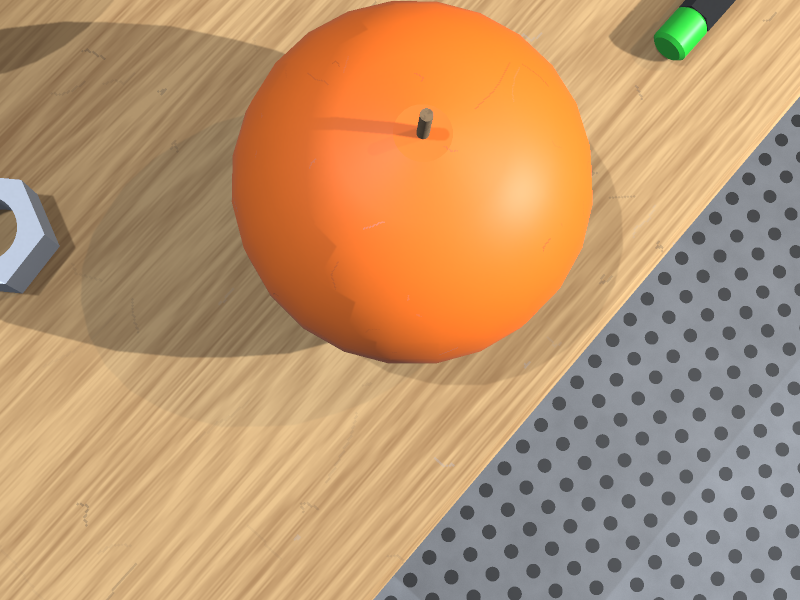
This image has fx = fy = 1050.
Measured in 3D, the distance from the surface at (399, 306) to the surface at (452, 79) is 4.5 centimeters.
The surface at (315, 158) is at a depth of 20.2 centimeters.
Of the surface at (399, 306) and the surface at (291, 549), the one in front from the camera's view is the surface at (399, 306).
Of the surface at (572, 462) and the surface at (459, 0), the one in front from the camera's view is the surface at (459, 0).
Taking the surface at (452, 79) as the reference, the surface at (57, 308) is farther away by 6.1 centimeters.
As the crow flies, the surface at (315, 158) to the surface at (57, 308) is 9.7 centimeters.
